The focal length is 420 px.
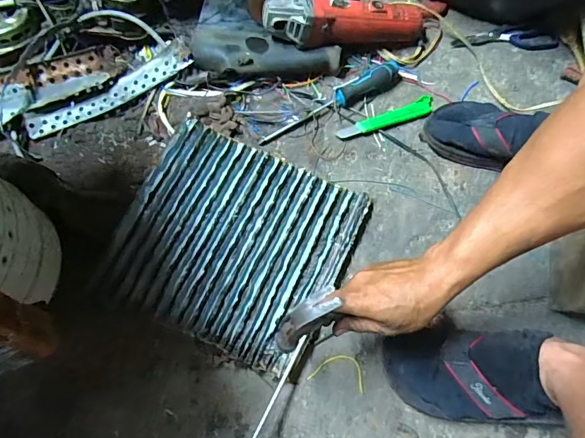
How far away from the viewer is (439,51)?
72.8cm

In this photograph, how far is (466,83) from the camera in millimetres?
706

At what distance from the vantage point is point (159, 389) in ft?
1.778

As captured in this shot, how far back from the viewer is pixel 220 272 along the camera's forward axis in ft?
1.862

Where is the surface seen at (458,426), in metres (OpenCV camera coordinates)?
(0.212, 0.265, 0.534)

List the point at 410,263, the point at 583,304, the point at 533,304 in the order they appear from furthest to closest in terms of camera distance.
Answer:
the point at 533,304
the point at 583,304
the point at 410,263

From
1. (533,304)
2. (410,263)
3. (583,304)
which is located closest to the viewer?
(410,263)

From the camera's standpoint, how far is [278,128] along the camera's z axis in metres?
0.680

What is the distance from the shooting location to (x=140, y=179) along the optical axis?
644 millimetres

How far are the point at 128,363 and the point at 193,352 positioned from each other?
0.272ft

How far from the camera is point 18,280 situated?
0.463 m

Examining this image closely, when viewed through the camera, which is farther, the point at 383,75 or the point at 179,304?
the point at 383,75

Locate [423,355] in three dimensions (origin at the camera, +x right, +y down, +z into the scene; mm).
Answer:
(164, 171, 522)

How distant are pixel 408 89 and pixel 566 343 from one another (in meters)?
0.444

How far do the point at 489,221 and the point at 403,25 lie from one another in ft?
1.474

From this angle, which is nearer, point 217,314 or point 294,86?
point 217,314

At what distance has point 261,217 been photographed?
0.597 metres

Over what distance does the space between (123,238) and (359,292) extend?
1.094 ft

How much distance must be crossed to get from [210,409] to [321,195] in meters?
0.327

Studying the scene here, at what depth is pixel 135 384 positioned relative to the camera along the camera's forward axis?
0.541 metres

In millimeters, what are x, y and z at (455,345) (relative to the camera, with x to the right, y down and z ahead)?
(201, 157, 516)

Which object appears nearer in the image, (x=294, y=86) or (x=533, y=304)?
(x=533, y=304)

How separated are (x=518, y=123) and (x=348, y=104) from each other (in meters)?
0.256
